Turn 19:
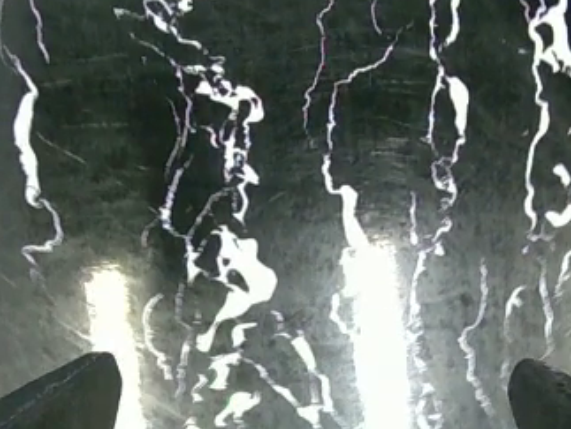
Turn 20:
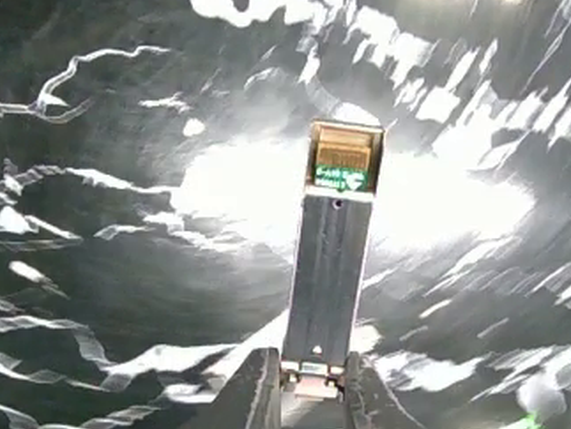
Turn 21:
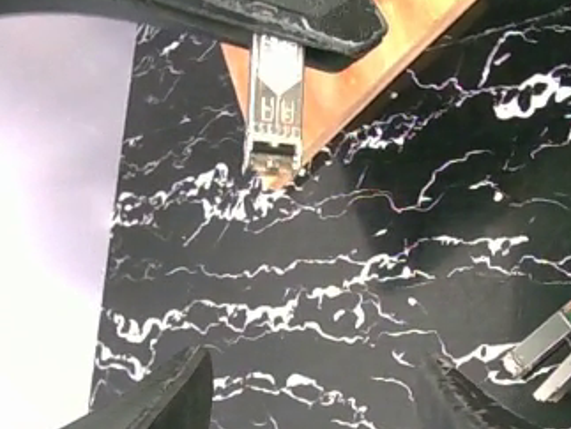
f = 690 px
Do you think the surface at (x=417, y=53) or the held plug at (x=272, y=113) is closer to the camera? The held plug at (x=272, y=113)
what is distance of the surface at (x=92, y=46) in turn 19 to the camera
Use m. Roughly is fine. 0.31 metres
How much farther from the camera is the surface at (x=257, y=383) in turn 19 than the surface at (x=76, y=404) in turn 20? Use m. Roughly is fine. 0.05 metres
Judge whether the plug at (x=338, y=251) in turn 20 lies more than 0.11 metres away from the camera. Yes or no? Yes
